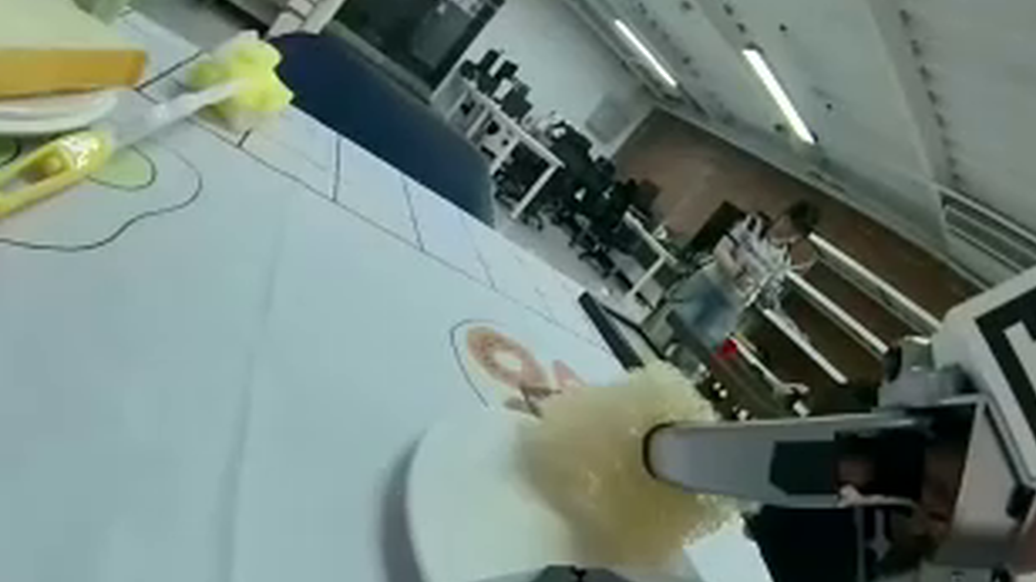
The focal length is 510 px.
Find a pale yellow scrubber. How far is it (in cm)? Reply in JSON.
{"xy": [586, 469], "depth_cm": 21.8}
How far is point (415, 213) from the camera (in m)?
0.399
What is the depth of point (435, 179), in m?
0.515
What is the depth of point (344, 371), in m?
0.190
